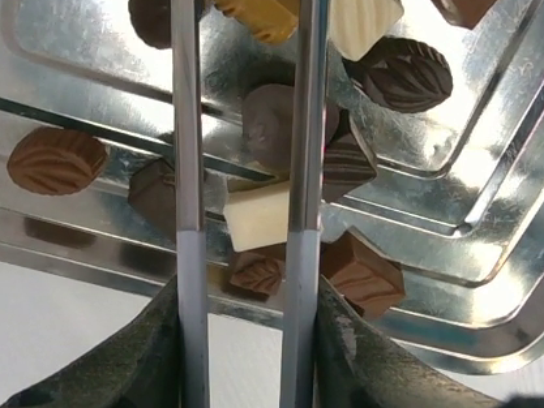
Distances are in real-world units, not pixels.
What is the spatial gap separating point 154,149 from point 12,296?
102 millimetres

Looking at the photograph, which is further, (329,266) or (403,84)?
(329,266)

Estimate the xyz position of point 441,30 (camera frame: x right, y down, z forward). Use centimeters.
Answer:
(6.0, -6.2, 20.4)

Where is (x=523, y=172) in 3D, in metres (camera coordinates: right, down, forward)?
(0.103, -0.013, 0.233)

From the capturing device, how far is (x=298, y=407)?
10.9 cm

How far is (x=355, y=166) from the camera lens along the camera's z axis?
21.1 cm

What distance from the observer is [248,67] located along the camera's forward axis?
207 millimetres

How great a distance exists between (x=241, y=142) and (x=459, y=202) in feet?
0.31

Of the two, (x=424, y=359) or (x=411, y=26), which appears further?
(x=424, y=359)

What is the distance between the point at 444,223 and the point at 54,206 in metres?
0.17

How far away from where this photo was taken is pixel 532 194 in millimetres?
238

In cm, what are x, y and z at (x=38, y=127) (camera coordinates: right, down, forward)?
(-9.1, -3.0, 21.5)

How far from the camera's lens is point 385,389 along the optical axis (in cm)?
7.6

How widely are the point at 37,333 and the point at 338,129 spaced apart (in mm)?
173

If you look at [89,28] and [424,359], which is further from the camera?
[424,359]

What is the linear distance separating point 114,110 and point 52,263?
72mm

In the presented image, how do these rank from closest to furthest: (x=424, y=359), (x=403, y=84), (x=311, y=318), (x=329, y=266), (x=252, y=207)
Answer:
(x=311, y=318) < (x=403, y=84) < (x=252, y=207) < (x=329, y=266) < (x=424, y=359)

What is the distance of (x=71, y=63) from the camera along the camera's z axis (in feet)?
0.67

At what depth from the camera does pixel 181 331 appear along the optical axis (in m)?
0.11

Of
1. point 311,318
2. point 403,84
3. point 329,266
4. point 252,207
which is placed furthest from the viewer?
point 329,266

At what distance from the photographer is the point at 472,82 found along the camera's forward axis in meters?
0.21

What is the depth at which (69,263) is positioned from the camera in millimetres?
235

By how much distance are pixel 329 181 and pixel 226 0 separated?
0.07 m
